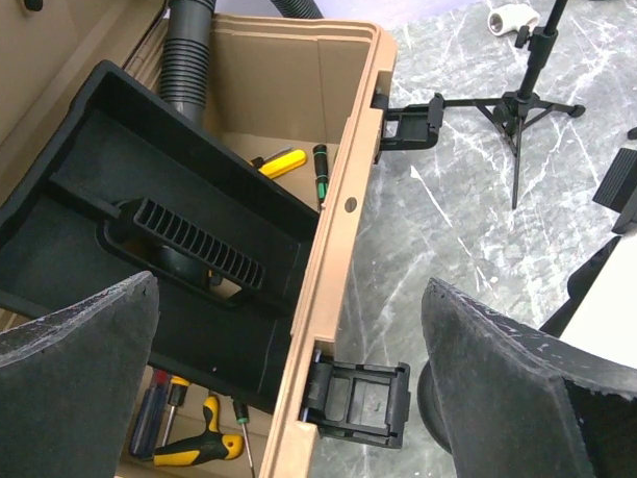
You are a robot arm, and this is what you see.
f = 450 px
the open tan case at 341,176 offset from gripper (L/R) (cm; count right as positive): 3.0
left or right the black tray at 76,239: left
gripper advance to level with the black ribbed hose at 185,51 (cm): 33.2
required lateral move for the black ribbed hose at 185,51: left
